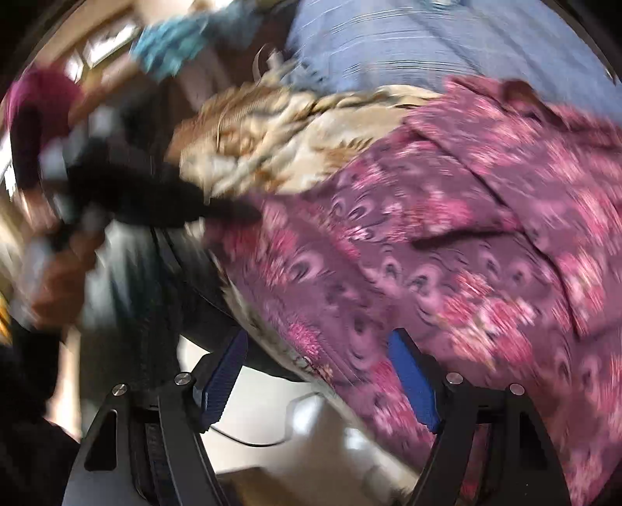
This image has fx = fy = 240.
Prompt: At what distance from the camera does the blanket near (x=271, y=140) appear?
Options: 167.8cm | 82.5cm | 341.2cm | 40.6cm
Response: 40.6cm

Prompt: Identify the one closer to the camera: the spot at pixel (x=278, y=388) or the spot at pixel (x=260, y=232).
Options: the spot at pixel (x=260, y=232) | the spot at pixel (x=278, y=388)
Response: the spot at pixel (x=260, y=232)

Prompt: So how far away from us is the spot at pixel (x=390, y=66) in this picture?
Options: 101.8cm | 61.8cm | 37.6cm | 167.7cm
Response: 37.6cm

